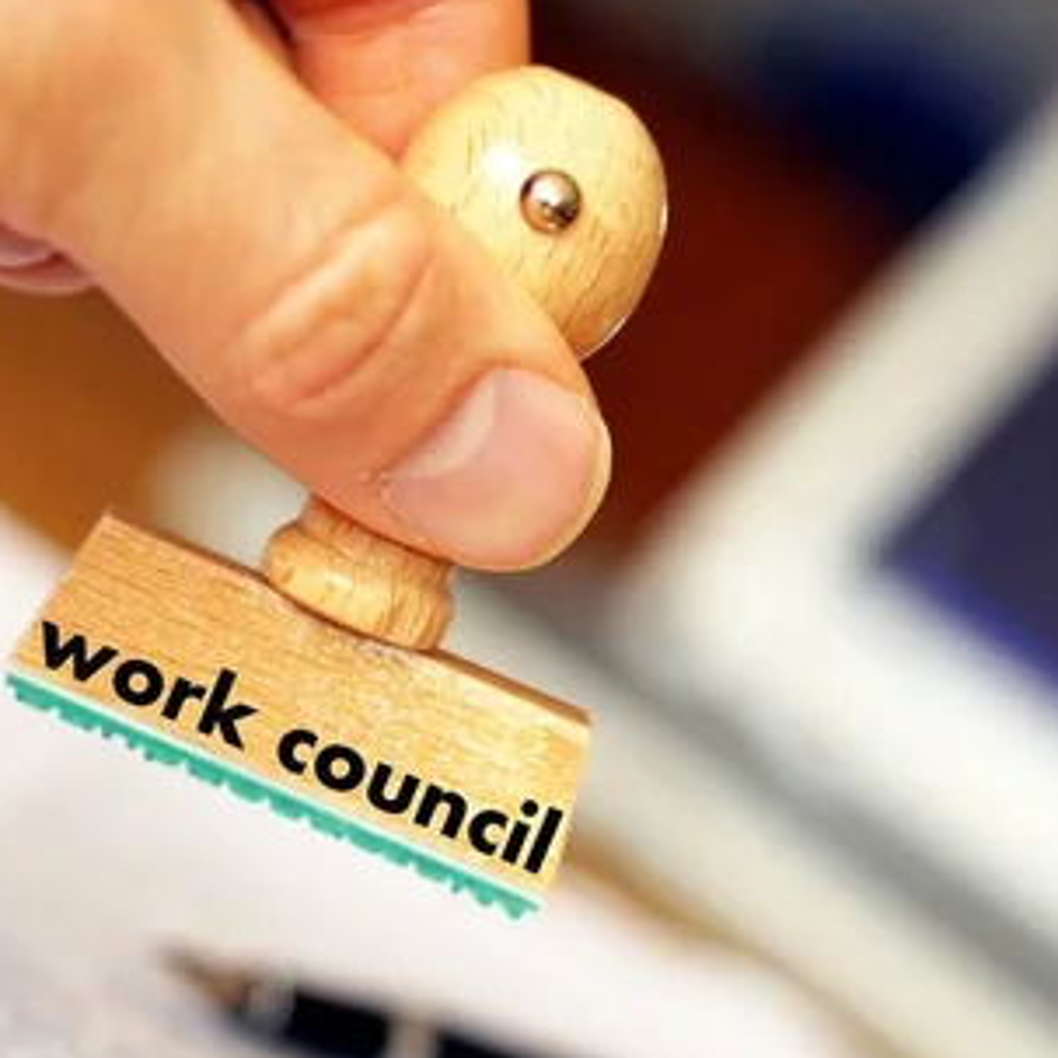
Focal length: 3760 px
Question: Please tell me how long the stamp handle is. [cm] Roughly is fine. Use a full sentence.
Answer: The overall length of the stamp handle works out to 5cm.

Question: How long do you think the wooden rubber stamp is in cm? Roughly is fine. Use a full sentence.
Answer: The longest side of the wooden rubber stamp is approximately 6cm.

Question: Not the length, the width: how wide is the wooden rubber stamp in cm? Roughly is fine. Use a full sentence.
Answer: Measured across, the wooden rubber stamp comes to 4cm.

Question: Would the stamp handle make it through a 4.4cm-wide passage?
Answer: yes

